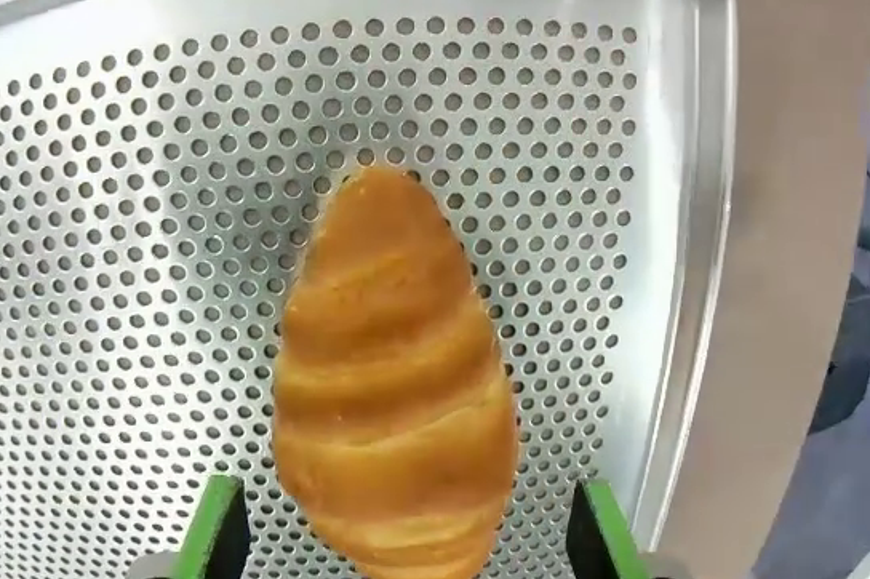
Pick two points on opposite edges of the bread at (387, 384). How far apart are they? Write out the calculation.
Actual size: about 6.3 cm
Opposite edges: (273, 381), (510, 388)
Apparent size = sqrt((510 - 273)^2 + (388 - 381)^2) = 237 px
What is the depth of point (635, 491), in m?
0.213
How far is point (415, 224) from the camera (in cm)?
13.5
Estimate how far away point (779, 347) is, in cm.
19.5
